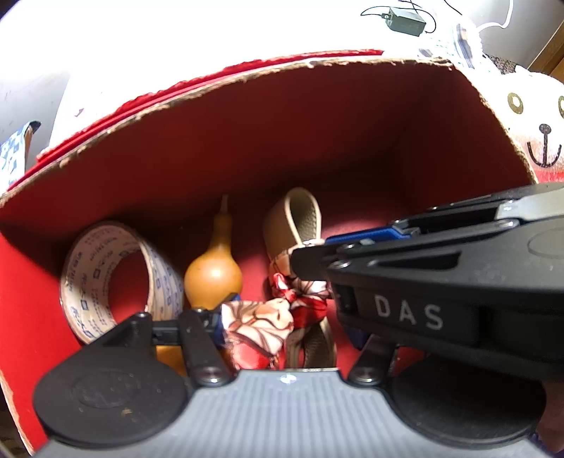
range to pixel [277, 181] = 20 cm
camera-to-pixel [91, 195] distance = 11 cm
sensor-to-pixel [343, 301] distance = 8 cm
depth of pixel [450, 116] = 14 cm
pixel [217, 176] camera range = 16 cm
